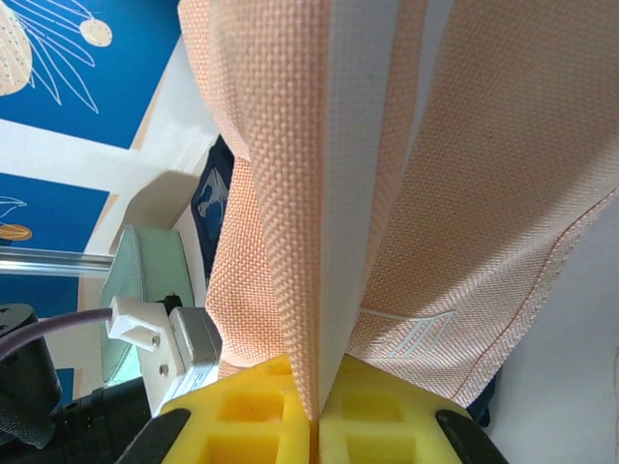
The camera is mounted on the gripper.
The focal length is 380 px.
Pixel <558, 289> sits 9.0 inches from the camera.
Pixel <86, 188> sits 27.3 inches from the camera.
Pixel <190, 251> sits 27.4 inches from the camera.
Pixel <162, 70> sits 20.8 inches from the camera.
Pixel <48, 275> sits 32.8 inches from the camera.
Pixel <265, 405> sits 2.8 inches from the camera.
